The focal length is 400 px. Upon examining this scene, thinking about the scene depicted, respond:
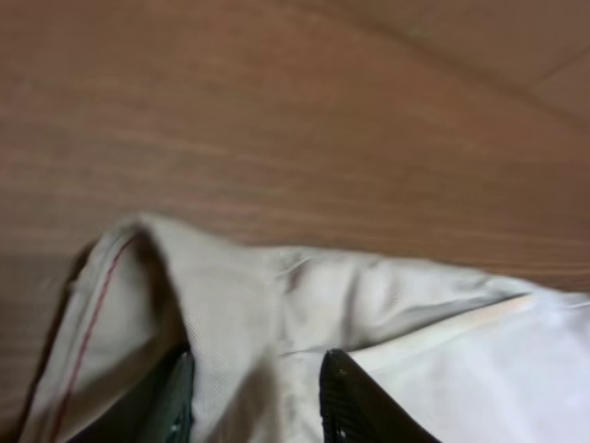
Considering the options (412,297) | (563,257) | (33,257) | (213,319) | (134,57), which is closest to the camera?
(33,257)

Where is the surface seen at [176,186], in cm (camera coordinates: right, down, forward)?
(-4.3, -1.2, 14.0)

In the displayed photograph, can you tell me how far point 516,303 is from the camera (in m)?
0.227

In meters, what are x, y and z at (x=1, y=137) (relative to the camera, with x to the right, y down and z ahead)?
(-0.088, -0.025, 0.112)

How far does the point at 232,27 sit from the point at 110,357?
15.3cm

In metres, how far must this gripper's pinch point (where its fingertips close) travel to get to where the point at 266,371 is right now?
0.041

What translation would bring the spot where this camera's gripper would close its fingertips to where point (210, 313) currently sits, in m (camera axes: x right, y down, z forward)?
(-0.018, -0.005, 0.032)

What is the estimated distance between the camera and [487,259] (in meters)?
0.235

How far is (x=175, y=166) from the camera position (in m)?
0.143

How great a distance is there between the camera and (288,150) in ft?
0.582

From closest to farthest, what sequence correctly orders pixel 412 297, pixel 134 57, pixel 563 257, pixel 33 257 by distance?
pixel 33 257 → pixel 134 57 → pixel 412 297 → pixel 563 257

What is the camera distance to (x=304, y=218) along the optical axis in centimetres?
16.8

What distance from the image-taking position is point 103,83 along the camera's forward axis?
0.453 feet

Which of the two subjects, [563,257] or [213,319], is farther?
[563,257]

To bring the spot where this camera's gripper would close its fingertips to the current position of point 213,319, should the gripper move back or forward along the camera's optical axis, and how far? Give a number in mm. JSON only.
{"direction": "forward", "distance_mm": 32}

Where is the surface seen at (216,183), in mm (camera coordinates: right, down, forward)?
(-30, -14, 150)

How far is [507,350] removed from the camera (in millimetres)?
212

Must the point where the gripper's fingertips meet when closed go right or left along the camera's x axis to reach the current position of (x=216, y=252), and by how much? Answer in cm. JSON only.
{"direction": "left", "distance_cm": 1.8}

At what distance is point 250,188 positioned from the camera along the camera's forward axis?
15.8cm

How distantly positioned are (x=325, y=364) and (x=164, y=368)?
36 millimetres

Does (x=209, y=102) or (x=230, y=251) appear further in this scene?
(x=209, y=102)

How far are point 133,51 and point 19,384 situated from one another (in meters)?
0.121

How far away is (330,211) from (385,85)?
4.13 inches

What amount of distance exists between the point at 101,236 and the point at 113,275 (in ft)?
0.042

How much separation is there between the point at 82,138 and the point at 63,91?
0.060ft

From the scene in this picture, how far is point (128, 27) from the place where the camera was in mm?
153

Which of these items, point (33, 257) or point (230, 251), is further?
point (230, 251)
